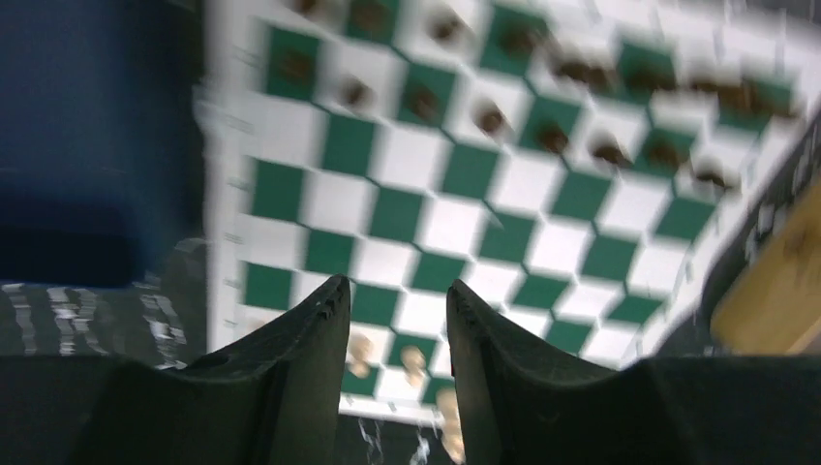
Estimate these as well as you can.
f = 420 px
How far should the end effector advance along its axis to be level with the board located at column 406, row 201? (in cm) Round it. -> 10 centimetres
Tell me if the tool tip is pointed at the board located at column 406, row 201 with no more than 3 centimetres of miss. (Y/N) -> N
